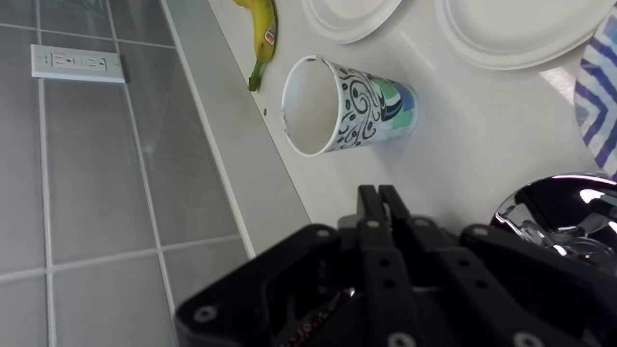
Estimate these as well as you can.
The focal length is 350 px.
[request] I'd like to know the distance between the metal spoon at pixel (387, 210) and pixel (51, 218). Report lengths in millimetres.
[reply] 393 mm
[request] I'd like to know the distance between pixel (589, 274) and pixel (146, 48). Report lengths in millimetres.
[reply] 681 mm
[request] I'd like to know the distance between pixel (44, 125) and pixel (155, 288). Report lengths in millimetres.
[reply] 259 mm
